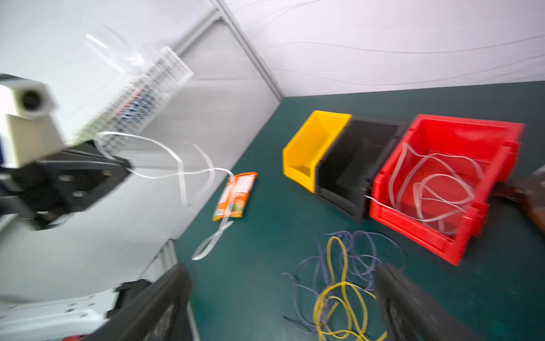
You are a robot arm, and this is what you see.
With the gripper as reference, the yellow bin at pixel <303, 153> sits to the right.
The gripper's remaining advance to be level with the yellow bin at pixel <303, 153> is 42 cm.
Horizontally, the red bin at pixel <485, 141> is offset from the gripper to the right.
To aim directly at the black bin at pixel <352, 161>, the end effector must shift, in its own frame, down.
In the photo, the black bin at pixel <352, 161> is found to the right of the gripper.
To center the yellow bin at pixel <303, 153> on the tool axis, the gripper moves 6 cm to the right and 11 cm down.
